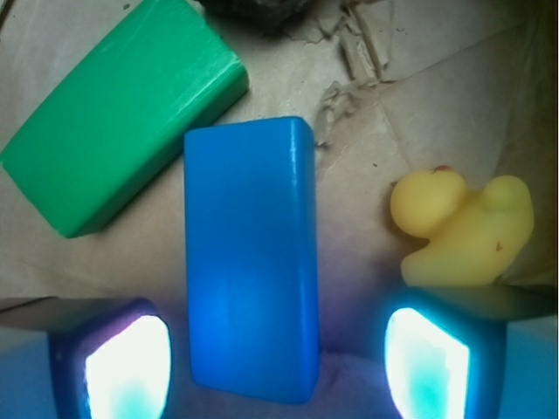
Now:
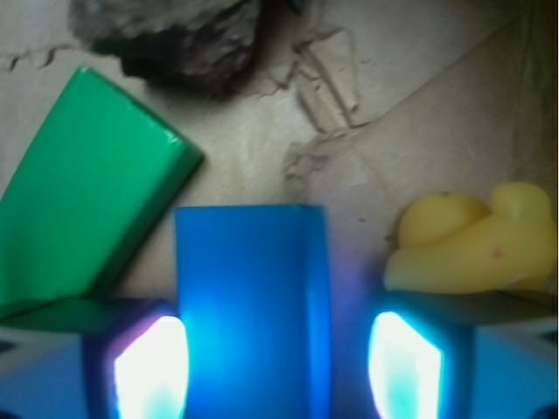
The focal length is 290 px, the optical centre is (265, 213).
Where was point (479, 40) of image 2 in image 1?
[492, 33]
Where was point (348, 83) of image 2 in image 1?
[383, 45]
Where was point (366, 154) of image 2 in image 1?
[388, 108]
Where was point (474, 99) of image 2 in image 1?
[482, 79]
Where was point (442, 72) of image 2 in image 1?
[460, 52]
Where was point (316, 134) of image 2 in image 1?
[349, 84]
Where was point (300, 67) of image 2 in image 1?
[346, 22]
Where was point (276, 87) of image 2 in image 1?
[321, 37]
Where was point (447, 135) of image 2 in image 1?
[456, 105]
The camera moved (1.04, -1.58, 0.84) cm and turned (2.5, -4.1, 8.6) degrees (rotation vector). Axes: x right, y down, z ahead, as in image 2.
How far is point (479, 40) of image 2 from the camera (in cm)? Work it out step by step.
Match in image 1: (492, 33)
Lens distortion: too large to triangulate
Depth by eye ≈ 6.0 cm
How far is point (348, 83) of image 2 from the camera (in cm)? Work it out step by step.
Match in image 1: (383, 45)
Lens distortion: too large to triangulate
Depth by eye ≈ 6.3 cm
